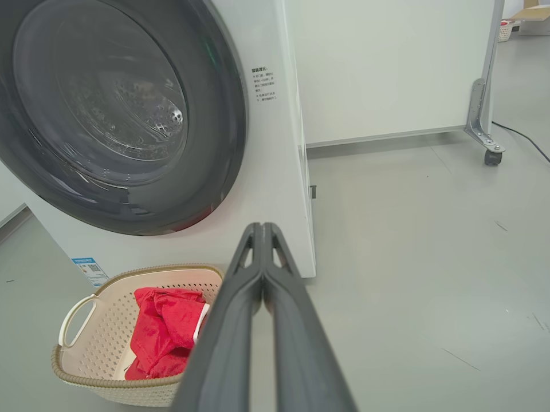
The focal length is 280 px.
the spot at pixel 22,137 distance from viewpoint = 0.435 meters.
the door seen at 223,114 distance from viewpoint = 0.364 meters.
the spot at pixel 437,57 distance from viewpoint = 0.862 meters.
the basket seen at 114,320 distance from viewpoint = 0.529 meters.
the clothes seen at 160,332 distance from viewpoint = 0.421 meters.
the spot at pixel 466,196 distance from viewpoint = 0.800 meters.
